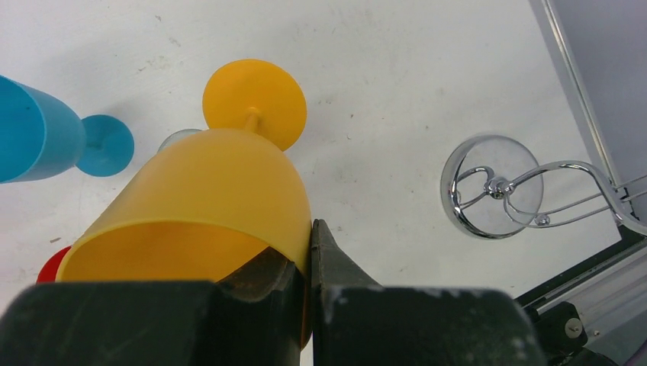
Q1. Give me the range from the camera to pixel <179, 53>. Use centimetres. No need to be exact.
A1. 41

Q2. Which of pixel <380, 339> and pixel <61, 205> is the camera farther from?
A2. pixel <61, 205>

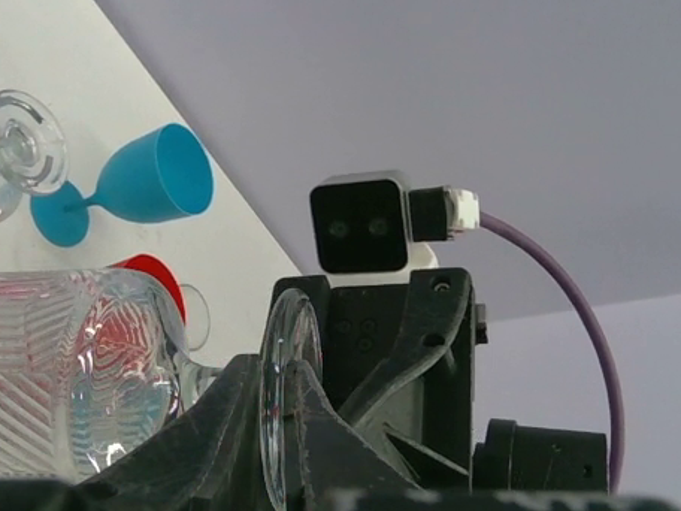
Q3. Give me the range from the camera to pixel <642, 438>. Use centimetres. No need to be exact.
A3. 97

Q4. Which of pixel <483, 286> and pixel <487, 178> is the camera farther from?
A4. pixel <483, 286>

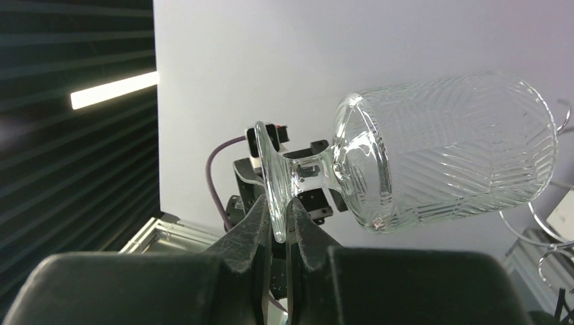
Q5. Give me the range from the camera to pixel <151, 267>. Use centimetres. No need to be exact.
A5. 3

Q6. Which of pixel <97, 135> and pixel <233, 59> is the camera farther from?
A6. pixel <97, 135>

